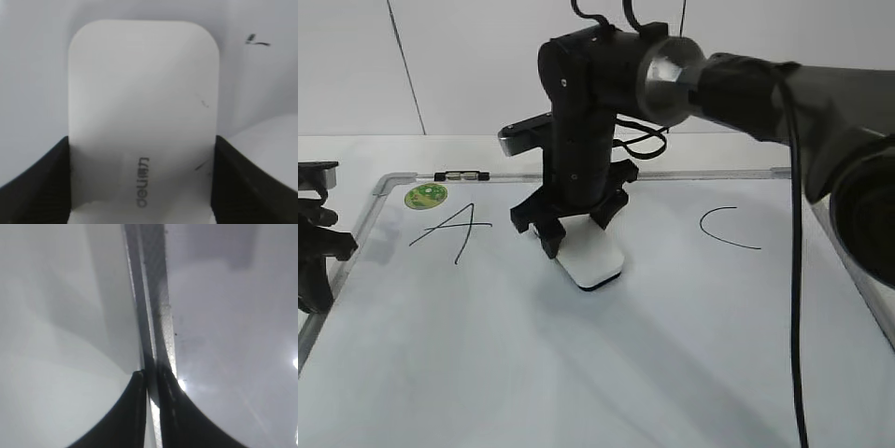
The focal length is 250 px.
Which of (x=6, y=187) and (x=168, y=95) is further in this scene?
(x=168, y=95)

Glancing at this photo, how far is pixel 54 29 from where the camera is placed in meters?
0.117

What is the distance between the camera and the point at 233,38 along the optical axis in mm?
118

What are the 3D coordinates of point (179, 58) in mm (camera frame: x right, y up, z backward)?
(12, 22, -101)

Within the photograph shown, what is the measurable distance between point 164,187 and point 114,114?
3.7 centimetres

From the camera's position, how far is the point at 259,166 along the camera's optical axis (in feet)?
0.454

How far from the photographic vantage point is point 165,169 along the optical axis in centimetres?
10.7

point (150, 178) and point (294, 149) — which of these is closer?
point (150, 178)

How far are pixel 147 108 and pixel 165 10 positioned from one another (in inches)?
1.86

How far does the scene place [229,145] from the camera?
0.349 feet

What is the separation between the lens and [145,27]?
0.099 meters

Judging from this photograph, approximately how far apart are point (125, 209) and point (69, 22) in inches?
3.41

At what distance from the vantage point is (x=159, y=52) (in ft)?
0.331

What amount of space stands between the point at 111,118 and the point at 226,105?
5.9 cm

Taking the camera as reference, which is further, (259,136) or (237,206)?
(259,136)

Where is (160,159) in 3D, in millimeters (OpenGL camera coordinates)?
(5, -20, -106)

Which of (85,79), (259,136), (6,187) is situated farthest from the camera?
(259,136)

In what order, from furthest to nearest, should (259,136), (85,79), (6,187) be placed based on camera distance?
1. (259,136)
2. (85,79)
3. (6,187)

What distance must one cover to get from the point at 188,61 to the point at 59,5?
0.065m

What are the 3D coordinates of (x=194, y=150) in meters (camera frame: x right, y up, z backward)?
(0.019, -0.016, -0.106)

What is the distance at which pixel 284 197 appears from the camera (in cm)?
7.3

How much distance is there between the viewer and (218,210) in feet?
0.345
